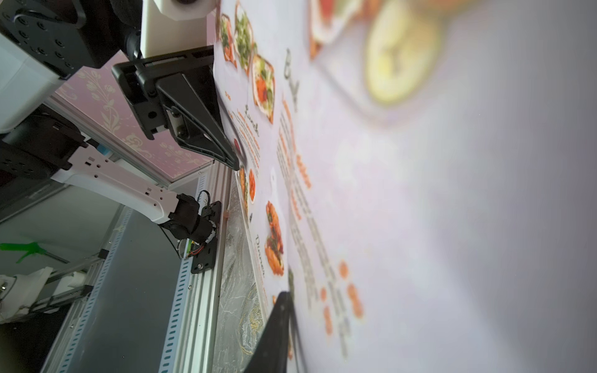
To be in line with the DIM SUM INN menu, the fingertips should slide 0.9cm right.
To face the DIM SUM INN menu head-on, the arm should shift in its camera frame up.
